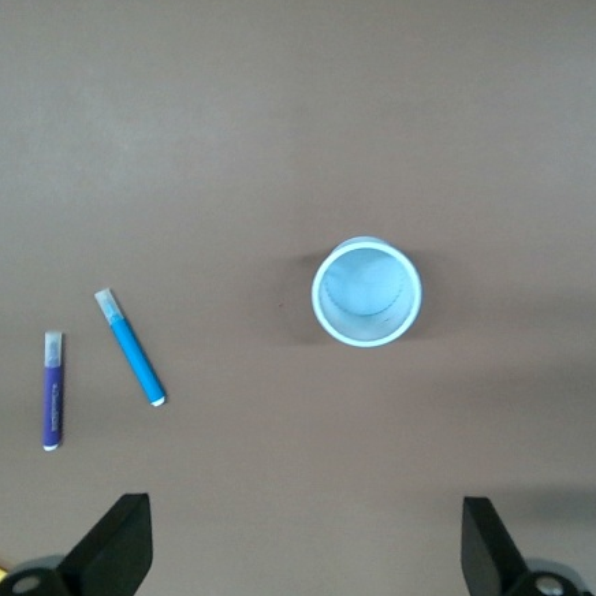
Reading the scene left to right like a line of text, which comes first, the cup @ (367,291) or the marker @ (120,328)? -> The marker
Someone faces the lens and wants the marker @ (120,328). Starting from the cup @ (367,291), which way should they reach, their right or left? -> Right
